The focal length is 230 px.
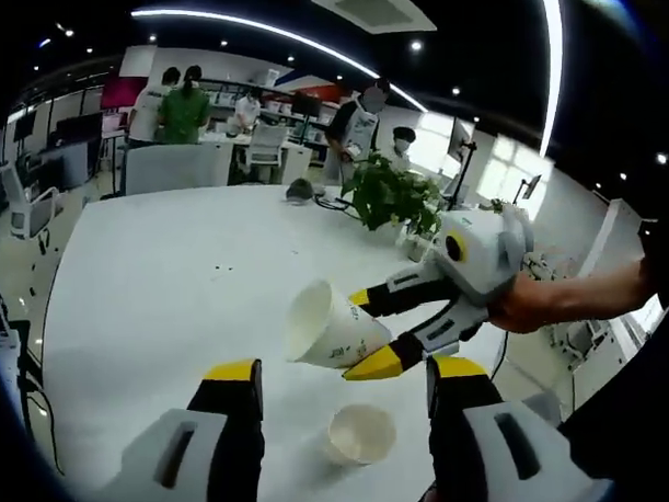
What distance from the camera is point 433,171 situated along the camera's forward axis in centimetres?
517.9

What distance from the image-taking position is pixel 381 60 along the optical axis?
3.390 metres

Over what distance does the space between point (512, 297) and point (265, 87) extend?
5.380 meters

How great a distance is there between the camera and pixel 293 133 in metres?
4.146

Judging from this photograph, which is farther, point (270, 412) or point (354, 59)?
point (354, 59)

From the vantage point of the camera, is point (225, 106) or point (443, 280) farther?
point (225, 106)

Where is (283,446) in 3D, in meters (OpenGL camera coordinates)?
(-0.073, -0.268, -0.228)

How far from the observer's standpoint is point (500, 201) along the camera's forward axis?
11.165 ft

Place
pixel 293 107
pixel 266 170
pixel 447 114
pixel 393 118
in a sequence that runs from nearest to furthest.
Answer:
pixel 266 170 < pixel 293 107 < pixel 447 114 < pixel 393 118

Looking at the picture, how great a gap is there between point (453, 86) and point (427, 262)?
5.193 meters

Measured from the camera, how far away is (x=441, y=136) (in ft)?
16.010

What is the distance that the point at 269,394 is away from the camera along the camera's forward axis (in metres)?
0.297

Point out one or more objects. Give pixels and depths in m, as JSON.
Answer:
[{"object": "leafy green plant", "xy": [393, 194], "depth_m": 0.736}, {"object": "white paper cup", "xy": [332, 330], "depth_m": 0.158}, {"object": "large white worktop", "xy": [150, 296], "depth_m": 0.361}]

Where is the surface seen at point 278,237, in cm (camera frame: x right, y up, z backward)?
(-17.5, 4.3, -71.0)

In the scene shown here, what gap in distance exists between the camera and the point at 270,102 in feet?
13.869

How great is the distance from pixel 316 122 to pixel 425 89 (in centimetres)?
268.3

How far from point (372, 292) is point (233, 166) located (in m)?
3.197

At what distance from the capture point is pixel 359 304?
233 millimetres
